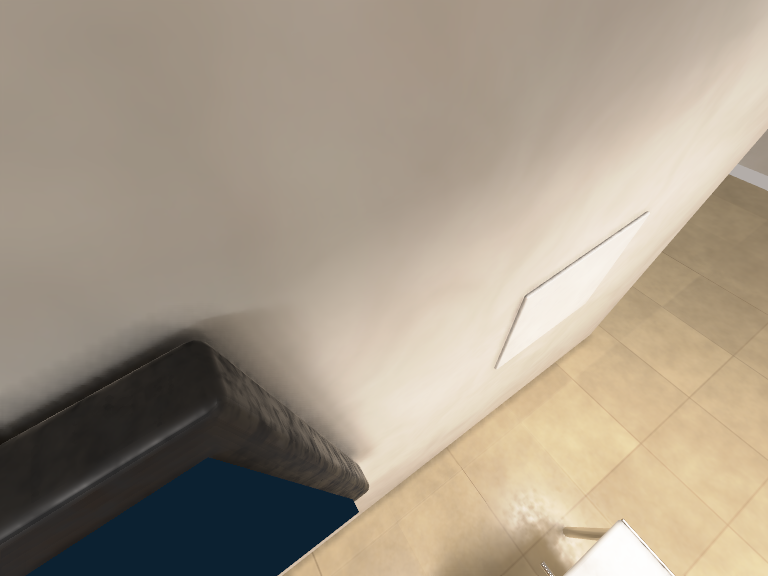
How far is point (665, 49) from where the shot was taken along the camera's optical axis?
0.55 meters

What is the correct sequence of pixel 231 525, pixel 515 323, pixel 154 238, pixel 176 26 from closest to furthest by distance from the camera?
pixel 176 26, pixel 154 238, pixel 231 525, pixel 515 323

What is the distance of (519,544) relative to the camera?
214.8cm

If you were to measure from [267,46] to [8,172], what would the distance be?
19.1 centimetres

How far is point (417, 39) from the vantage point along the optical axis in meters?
0.31

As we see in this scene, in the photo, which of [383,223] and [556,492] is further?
[556,492]

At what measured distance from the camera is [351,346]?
2.059ft

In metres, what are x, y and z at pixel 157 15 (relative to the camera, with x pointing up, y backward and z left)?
(0.169, -0.205, 0.140)

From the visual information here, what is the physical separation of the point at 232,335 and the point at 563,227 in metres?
0.79

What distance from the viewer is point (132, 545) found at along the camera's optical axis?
31.9 cm

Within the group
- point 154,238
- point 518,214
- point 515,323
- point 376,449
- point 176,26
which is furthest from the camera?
point 376,449

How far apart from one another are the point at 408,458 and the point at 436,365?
1141mm

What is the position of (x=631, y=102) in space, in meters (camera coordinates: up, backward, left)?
(0.338, -0.603, -0.451)

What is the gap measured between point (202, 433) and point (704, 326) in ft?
12.66

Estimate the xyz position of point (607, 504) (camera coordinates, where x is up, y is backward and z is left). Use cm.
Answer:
(-144.9, -221.6, -149.6)

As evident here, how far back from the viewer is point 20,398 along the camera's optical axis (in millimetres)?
324

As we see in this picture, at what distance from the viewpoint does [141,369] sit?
340mm

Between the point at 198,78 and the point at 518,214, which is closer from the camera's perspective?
the point at 198,78

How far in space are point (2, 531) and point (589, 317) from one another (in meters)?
2.52

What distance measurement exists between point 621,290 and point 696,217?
2364mm

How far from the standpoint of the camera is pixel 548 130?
20.36 inches

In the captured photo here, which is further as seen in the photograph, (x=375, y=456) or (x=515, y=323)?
(x=375, y=456)

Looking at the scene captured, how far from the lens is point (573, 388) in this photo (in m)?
2.66
